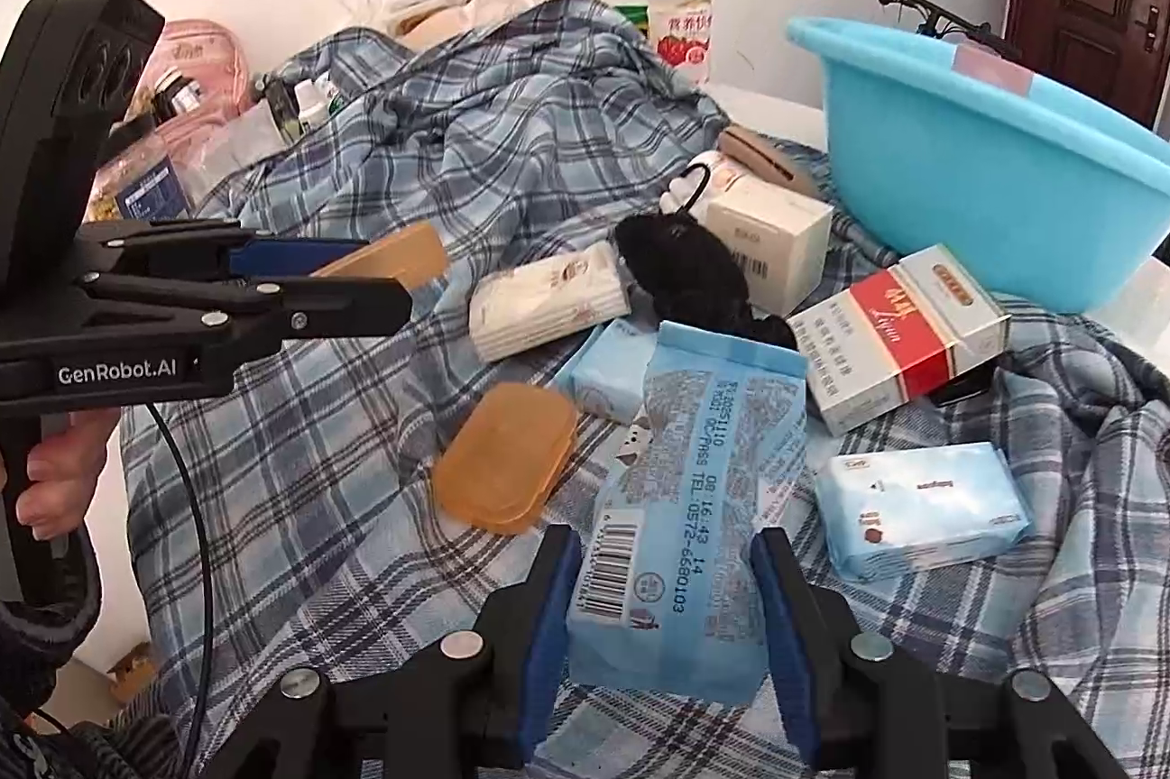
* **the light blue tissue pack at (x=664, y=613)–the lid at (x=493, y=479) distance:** 11.4 cm
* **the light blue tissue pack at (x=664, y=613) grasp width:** 3.4 cm
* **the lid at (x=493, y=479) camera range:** 19.3 cm
